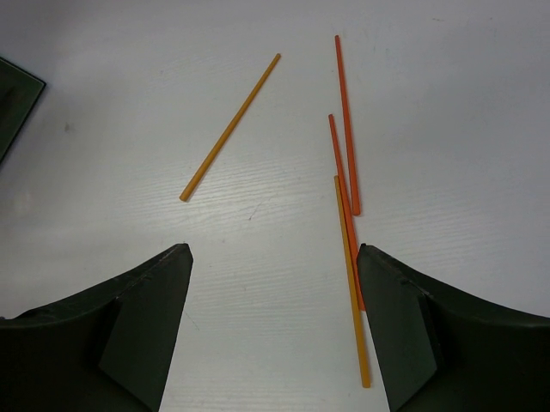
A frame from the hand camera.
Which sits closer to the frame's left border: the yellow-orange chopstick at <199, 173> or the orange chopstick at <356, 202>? the yellow-orange chopstick
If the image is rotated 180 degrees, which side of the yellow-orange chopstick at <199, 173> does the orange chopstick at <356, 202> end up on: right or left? left
